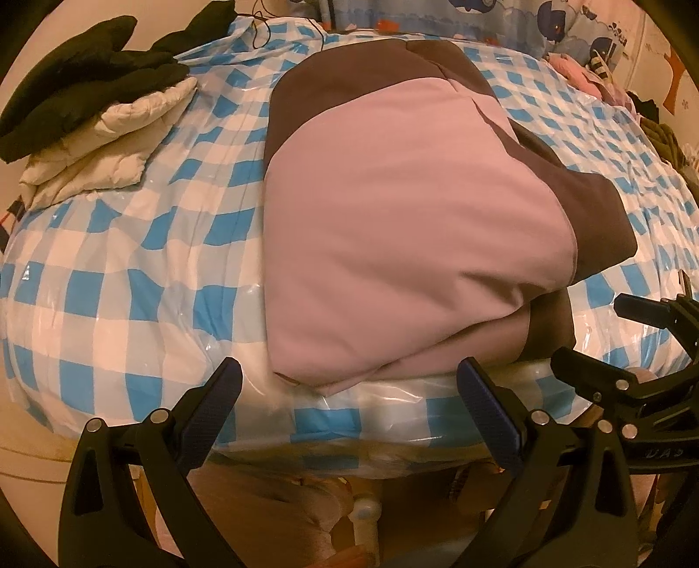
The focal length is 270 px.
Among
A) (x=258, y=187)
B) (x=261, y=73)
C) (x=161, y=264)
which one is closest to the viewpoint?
(x=161, y=264)

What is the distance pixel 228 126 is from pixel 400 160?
45.3 centimetres

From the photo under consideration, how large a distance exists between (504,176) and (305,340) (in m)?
0.143

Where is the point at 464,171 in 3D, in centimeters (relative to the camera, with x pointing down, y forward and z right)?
(-6.0, 12.3, 6.1)

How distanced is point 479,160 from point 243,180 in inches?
12.89

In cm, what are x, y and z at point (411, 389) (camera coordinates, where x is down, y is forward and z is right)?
(8.7, 21.2, 5.4)

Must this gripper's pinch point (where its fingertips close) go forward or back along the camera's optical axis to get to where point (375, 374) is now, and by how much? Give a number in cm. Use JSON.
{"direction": "forward", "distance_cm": 7.2}

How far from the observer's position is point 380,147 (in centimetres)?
14.5

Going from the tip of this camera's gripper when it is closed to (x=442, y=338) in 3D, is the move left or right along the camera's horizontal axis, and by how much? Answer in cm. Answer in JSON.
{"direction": "right", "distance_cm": 5.1}

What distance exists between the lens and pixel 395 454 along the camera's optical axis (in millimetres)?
217

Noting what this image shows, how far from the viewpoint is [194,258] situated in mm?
272

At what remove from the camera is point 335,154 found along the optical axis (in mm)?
157

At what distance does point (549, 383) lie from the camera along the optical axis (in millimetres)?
196

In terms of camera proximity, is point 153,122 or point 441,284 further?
point 153,122

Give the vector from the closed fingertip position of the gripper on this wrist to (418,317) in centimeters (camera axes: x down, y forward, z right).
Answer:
(-1.9, -0.2, 3.5)

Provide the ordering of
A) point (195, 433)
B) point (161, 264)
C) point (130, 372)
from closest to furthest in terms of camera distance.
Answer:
1. point (195, 433)
2. point (130, 372)
3. point (161, 264)

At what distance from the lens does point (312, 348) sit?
0.147 meters

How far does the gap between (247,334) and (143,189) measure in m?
0.303

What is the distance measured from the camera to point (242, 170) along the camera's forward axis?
36.0 cm

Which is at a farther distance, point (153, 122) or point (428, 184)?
point (153, 122)

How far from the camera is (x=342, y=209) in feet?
0.472

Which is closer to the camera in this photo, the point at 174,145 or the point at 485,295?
the point at 485,295

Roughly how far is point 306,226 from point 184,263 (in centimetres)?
19.4

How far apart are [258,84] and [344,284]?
626 millimetres

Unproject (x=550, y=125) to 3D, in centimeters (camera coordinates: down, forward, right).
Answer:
(-39.7, 43.1, 50.2)

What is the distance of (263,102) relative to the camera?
0.467 meters

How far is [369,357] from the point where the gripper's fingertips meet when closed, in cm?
1.6
